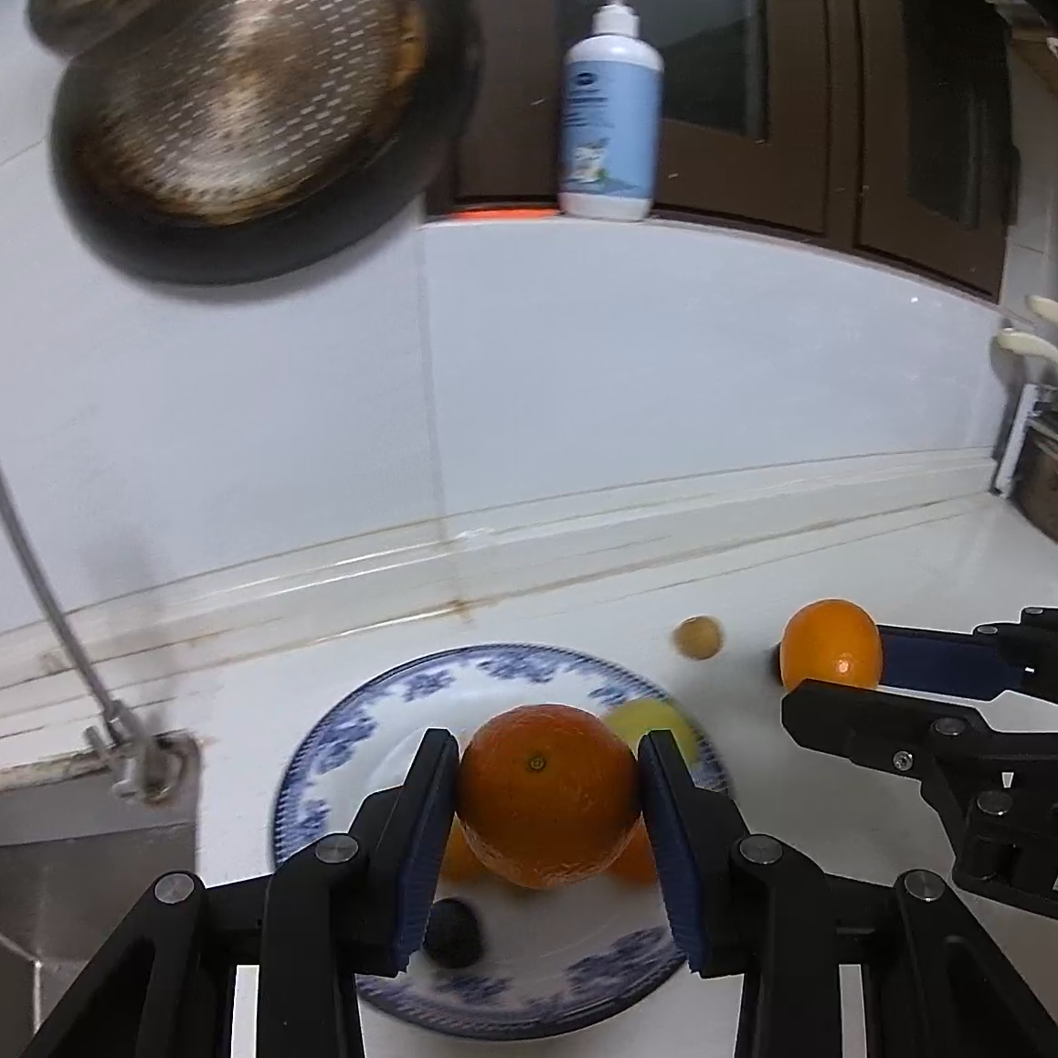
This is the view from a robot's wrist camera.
farther one between the blue-patterned plate at pixel (571, 956) and the orange at pixel (545, 778)	The blue-patterned plate
width of the orange at pixel (545, 778)	3.7cm
Euclidean the blue-patterned plate at pixel (571, 956)–the orange at pixel (545, 778)	14.1cm
